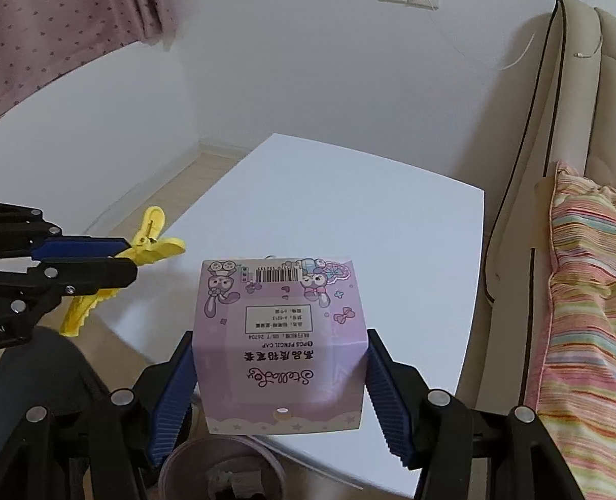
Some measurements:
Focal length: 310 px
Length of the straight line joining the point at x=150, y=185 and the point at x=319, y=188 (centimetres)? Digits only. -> 106
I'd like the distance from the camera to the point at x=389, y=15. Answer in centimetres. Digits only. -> 67
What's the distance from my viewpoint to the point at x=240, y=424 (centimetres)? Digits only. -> 11
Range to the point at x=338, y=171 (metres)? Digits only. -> 0.42
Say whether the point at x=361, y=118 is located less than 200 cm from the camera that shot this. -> yes
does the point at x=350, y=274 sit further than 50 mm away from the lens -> yes
